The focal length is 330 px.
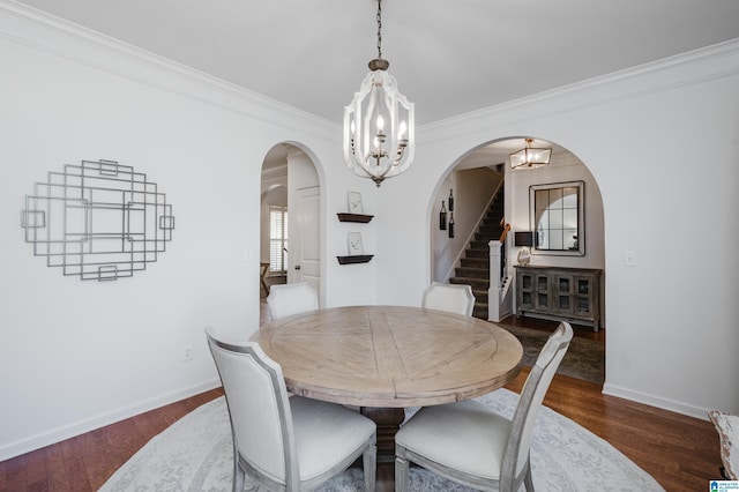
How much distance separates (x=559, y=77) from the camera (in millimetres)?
2787

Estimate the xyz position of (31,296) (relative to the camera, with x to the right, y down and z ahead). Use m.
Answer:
(-2.06, 0.31, 2.04)

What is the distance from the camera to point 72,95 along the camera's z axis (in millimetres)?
2174

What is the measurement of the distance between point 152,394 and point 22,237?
1.35m

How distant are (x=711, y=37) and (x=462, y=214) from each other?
4.63 m

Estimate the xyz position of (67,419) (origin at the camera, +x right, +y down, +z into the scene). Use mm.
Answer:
(-1934, 1113, 2143)

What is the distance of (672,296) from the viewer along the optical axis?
2.54 m

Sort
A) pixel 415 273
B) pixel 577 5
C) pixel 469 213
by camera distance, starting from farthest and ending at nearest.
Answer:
pixel 469 213
pixel 415 273
pixel 577 5

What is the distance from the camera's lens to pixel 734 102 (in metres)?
2.34

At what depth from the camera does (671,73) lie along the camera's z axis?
253cm

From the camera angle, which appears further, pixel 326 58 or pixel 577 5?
pixel 326 58

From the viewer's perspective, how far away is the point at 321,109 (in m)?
3.46

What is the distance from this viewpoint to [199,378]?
9.12 feet

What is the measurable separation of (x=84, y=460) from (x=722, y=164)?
4.54 meters

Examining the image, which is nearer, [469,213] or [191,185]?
[191,185]

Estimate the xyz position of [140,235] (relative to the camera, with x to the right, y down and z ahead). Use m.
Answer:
(-1.68, -0.08, 2.46)

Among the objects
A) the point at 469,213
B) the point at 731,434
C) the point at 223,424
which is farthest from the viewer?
the point at 469,213

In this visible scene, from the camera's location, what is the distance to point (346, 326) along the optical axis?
206 cm

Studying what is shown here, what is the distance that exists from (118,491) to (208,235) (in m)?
1.77

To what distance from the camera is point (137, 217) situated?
2.45 m

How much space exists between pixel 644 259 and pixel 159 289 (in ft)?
12.5

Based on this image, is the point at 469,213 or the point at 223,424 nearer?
the point at 223,424

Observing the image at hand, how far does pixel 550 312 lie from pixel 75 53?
19.4ft
